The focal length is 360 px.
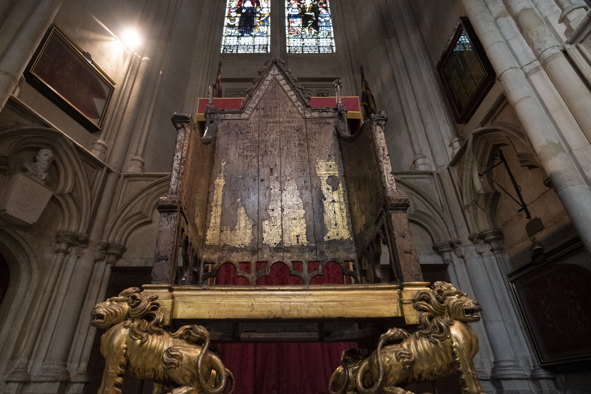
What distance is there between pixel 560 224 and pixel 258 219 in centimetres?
363

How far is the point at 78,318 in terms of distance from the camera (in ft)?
15.7

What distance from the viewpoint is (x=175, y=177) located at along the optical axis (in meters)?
2.16

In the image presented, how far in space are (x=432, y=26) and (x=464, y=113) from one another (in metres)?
2.36

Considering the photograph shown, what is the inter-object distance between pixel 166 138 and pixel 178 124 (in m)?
5.38

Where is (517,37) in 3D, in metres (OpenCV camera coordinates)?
(2.52, -1.83, 4.11)

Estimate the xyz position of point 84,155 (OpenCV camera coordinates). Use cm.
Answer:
(-321, -64, 533)

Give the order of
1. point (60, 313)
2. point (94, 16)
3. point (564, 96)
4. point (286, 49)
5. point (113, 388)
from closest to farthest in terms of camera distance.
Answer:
1. point (113, 388)
2. point (564, 96)
3. point (60, 313)
4. point (94, 16)
5. point (286, 49)

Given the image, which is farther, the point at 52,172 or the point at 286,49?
the point at 286,49

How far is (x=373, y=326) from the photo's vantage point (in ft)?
7.20

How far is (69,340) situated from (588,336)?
595cm

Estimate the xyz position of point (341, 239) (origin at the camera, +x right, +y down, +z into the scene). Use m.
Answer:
(0.36, 0.33, 2.92)

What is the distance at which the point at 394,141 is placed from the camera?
311 inches

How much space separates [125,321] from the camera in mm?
1626

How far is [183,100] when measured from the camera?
842 centimetres

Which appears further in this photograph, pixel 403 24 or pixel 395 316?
pixel 403 24

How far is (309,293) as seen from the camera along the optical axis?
5.83ft

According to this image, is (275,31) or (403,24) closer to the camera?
(403,24)

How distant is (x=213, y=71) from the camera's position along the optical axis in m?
9.31

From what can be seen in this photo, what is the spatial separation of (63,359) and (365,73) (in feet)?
28.6

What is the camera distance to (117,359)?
5.17 feet

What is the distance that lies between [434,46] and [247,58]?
4978mm

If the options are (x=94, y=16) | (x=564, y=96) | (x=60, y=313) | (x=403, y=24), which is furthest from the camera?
(x=403, y=24)
